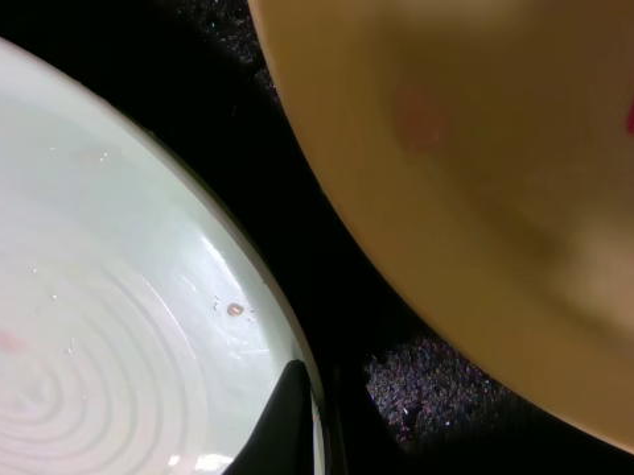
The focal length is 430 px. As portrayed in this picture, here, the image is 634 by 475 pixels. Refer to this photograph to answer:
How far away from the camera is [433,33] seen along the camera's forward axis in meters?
0.066

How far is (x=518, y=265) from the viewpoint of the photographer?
0.248 feet

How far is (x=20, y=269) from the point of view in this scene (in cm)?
9.9

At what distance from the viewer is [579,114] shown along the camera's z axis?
0.068 metres

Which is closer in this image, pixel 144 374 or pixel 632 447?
pixel 632 447

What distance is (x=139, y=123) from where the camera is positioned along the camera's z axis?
0.085 metres

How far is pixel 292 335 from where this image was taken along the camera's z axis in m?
0.093

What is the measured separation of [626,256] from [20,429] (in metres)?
0.156

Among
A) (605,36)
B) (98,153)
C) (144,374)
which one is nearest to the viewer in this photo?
(605,36)

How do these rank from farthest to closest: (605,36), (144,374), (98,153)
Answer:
(144,374)
(98,153)
(605,36)

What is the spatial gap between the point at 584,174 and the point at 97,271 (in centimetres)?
9.9

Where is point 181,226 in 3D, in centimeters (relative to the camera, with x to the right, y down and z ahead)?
(-2.8, -0.2, 8.9)

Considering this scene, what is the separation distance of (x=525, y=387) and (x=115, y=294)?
3.42 inches

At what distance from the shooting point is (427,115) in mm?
70

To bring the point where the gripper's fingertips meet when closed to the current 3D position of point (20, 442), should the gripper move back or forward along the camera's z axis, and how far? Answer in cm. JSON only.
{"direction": "forward", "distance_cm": 2.9}

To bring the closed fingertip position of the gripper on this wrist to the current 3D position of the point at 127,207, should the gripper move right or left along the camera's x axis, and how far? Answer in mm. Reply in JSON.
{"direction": "left", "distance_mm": 38}

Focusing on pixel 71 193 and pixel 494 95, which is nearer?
pixel 494 95

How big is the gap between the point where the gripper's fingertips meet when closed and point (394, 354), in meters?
0.022

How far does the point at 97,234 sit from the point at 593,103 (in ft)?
0.318

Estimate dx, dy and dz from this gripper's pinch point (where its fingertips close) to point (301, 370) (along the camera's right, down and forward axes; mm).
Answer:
(-1, -8, -9)

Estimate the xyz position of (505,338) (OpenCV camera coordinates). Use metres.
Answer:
(0.032, 0.017, 0.074)

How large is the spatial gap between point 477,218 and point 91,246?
0.263 ft

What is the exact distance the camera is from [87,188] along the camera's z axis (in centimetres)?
8.9

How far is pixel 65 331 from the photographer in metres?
0.104

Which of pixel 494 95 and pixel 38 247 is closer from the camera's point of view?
pixel 494 95

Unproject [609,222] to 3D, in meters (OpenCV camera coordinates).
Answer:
(0.049, -0.003, 0.073)
